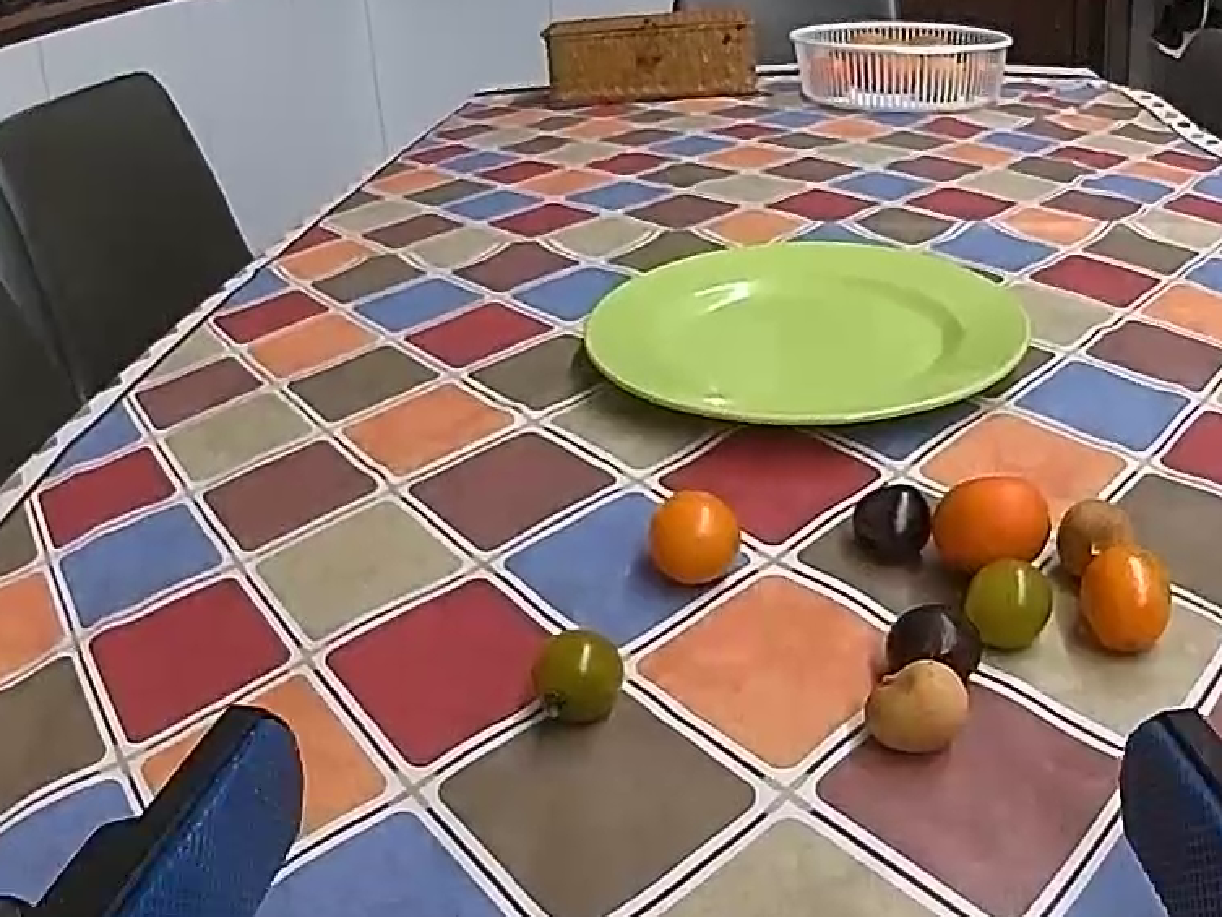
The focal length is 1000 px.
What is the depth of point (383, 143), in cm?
213.5
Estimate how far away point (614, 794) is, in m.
0.259
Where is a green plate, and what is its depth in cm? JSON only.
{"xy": [808, 333], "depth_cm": 50.3}
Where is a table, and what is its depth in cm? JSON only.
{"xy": [546, 841], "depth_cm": 24.4}
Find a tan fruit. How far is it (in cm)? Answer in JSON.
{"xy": [914, 706], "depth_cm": 25.5}
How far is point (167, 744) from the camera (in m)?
0.274
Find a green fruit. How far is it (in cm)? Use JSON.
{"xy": [578, 674], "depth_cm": 27.4}
